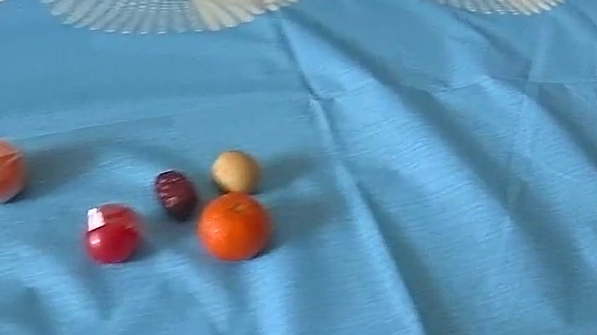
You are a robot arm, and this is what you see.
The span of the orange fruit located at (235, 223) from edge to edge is 36 mm.
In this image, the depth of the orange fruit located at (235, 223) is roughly 317 mm.
